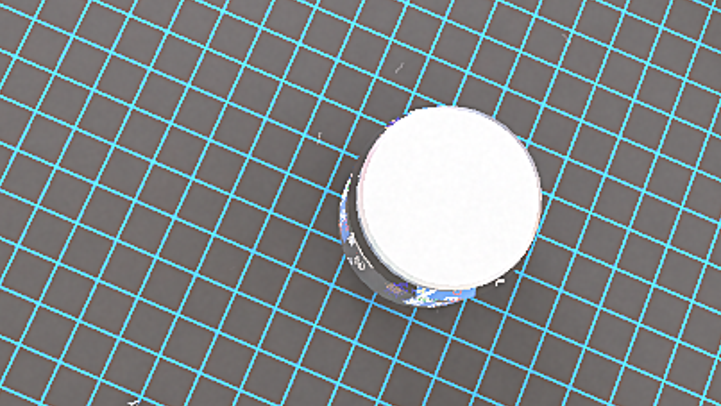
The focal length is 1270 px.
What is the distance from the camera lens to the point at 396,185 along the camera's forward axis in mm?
537

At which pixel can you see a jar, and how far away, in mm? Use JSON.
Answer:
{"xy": [439, 206], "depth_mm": 537}

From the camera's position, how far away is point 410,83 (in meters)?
0.65

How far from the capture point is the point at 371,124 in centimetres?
64.6

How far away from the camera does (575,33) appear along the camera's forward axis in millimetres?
659

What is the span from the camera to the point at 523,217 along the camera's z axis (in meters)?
0.54

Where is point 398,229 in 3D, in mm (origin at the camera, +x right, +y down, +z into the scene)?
(16, 11, 535)

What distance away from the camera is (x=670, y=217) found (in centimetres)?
65.1

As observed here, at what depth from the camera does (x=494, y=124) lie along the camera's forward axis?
54.3cm

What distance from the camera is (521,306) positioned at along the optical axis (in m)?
0.64

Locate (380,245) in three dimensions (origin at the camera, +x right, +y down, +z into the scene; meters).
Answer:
(0.008, 0.018, 0.533)
